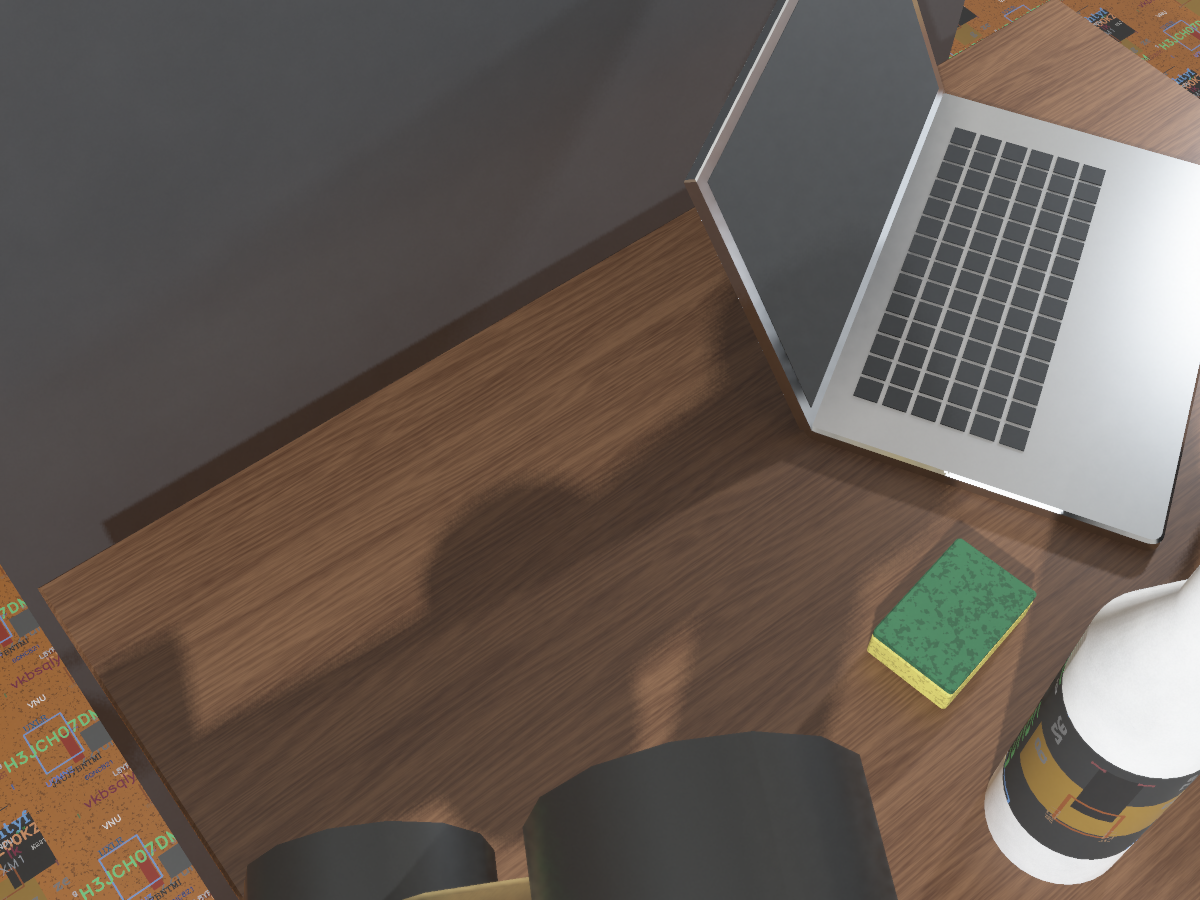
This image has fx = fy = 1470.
Estimate the distance that separates the laptop at (957, 272) and the sponge at (950, 622).
1) 0.403m
2) 0.278m
2
How far are pixel (1170, 442) and pixel (1001, 574) from each other?
1) 0.307m
2) 0.573m
3) 0.164m
3
Pixel (810, 725) and pixel (781, 891): distance?
1) 0.246m
2) 0.513m
2
In three-dimensional space, how far apart are pixel (240, 829) and pixel (901, 5)?
1) 0.691m
2) 0.379m
1
distance camera the sponge at (950, 622)
1) 0.397m
2) 0.834m
2
